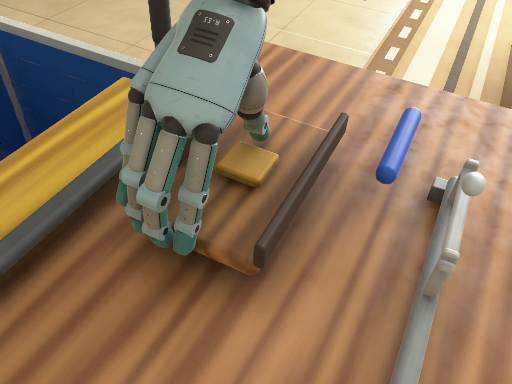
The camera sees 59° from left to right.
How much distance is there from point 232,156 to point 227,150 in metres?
0.03

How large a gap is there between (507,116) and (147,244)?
1.724 feet

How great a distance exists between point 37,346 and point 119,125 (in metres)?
0.27

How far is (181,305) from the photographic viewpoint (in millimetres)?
398

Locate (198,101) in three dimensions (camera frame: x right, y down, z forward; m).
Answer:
(-0.042, -0.066, 0.332)

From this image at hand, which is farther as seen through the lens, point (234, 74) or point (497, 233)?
point (497, 233)

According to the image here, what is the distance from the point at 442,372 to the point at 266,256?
0.17 metres

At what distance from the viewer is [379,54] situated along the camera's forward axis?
2.41 meters

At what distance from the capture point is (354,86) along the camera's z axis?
0.68 metres

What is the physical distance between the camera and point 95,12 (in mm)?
2683

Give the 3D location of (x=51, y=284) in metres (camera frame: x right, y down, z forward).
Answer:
(-0.183, 0.083, 0.407)

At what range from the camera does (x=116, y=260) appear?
429mm

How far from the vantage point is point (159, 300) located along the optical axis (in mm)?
400

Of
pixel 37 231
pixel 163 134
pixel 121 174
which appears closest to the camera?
pixel 163 134

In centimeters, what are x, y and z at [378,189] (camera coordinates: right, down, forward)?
(14.0, -0.3, 51.8)

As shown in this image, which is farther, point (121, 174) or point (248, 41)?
point (121, 174)

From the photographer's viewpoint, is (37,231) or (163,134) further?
(37,231)

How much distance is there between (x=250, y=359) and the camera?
0.37 metres

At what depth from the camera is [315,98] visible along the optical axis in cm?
64.9

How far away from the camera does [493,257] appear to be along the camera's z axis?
454 mm

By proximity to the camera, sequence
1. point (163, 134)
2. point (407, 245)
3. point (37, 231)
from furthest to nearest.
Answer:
point (407, 245)
point (37, 231)
point (163, 134)

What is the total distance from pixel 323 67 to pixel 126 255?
1.461 ft

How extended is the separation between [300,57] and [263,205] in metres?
0.39
